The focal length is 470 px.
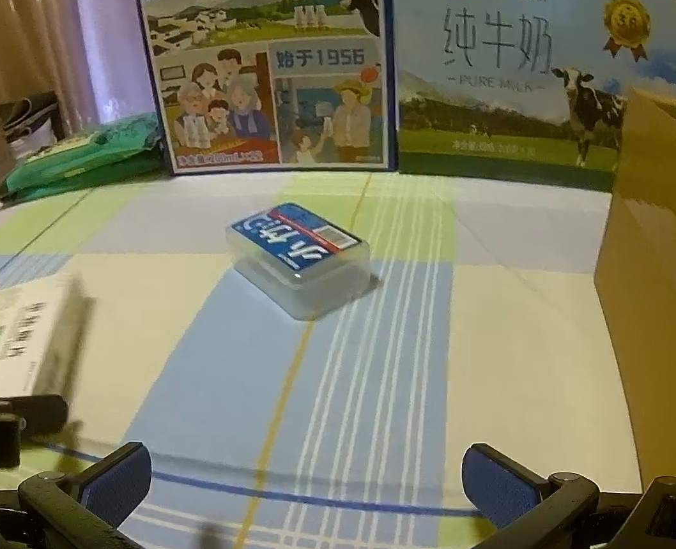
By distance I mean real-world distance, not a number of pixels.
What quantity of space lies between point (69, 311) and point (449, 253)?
0.249 metres

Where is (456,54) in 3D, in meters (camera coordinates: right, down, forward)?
(0.100, -0.185, 0.362)

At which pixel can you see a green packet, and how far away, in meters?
(85,159), 0.444 meters

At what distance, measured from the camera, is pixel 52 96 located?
1.252 metres

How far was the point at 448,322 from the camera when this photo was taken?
26.0 cm

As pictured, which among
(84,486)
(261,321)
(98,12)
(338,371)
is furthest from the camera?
(98,12)

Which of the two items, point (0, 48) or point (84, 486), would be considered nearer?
point (84, 486)

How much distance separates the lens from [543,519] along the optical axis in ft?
0.226

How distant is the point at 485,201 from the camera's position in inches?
15.03

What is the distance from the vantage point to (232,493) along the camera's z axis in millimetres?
177

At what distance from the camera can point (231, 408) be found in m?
0.216

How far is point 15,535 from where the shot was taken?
0.063 m

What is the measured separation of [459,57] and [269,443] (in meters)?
0.332

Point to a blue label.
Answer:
(299,258)

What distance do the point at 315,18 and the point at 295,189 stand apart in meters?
0.153

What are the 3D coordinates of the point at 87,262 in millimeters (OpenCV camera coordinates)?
(-194, -14, 338)

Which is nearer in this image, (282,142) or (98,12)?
(282,142)

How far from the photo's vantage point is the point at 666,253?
173 millimetres

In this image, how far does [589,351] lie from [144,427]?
0.234 m
